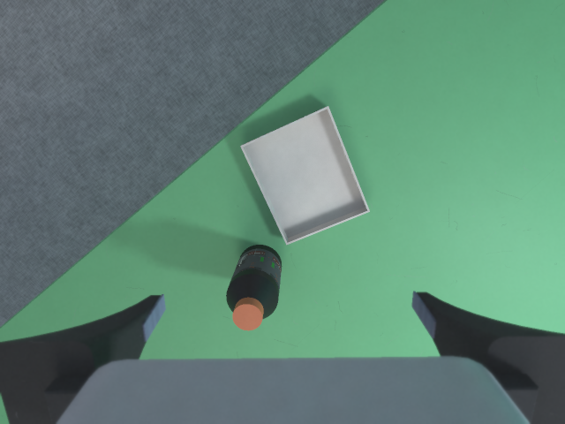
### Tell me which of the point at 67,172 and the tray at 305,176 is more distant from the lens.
point at 67,172

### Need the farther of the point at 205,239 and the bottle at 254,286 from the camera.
point at 205,239

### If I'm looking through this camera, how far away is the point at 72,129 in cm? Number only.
116.0

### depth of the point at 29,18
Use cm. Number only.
107.4

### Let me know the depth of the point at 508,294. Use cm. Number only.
47.4

